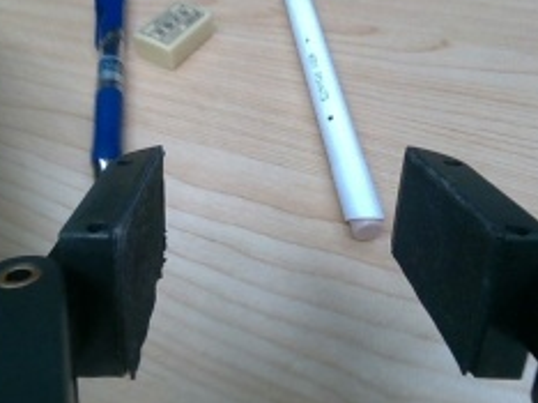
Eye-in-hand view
[INFO] straight-line distance the white pen-like stick at pixel (348, 164) to the small beige eraser at pixel (173, 35): 4 inches
[INFO] nearer to lens (the white pen-like stick at pixel (348, 164) / the small beige eraser at pixel (173, 35)): the white pen-like stick
[INFO] the small beige eraser at pixel (173, 35) width, estimated: 1 inch
